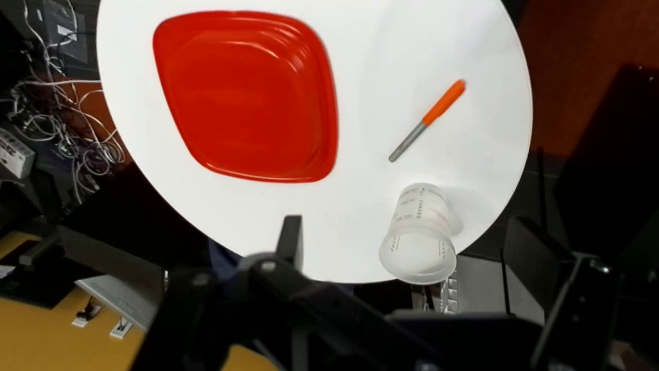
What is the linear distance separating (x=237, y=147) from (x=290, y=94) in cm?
13.0

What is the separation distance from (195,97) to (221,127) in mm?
52

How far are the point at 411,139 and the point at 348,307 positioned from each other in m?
0.43

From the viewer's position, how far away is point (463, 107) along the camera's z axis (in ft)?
1.50

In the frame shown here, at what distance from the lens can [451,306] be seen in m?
1.47

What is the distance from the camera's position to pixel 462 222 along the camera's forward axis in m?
0.57

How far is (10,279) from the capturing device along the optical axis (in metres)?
1.67

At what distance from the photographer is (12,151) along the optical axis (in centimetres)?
188.5

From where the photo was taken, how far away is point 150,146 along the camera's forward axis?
632 millimetres

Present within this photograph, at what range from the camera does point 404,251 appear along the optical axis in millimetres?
517

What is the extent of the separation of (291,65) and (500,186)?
322mm

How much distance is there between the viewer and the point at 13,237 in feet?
7.00

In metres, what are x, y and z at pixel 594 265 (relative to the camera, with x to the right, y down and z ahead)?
(0.080, 0.024, 0.115)

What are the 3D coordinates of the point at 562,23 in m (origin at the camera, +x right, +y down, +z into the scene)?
(0.627, -0.444, 1.032)

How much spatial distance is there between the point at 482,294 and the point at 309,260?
102.2 cm

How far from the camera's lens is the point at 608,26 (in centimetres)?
100.5

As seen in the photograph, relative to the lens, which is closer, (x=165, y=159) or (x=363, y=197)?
(x=363, y=197)

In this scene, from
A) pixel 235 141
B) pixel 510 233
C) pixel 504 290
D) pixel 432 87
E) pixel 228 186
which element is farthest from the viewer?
pixel 504 290

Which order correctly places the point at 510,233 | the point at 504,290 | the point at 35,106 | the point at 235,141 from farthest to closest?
the point at 35,106, the point at 504,290, the point at 235,141, the point at 510,233

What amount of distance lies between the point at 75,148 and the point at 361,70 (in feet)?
6.22

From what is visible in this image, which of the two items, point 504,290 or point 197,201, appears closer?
point 197,201

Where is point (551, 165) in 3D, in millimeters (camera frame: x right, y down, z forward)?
(736, -69, 1270)

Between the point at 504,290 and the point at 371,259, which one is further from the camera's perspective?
the point at 504,290
